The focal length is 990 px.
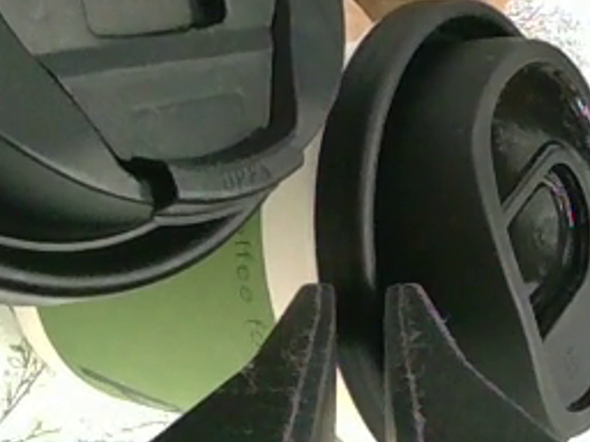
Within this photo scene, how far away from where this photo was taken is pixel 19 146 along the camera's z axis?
9.7cm

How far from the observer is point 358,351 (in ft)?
0.493

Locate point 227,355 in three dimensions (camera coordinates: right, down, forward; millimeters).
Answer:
(-12, 25, 191)

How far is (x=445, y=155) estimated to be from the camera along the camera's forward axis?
0.500ft

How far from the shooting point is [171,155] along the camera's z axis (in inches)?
4.39

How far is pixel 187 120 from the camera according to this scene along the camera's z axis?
0.115 metres

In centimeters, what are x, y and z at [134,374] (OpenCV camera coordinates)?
(-3.5, 3.3, 22.2)

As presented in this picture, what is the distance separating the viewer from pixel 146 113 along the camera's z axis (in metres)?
0.110

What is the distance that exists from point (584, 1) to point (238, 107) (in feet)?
1.283

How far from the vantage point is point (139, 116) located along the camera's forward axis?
0.360ft

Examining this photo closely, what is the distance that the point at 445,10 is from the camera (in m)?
0.167

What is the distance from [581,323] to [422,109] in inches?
1.92

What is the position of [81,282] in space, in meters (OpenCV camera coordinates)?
(-0.025, 0.007, 0.119)

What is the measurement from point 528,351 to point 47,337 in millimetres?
128

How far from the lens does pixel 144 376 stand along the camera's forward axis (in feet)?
0.722

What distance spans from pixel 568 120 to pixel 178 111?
88 mm
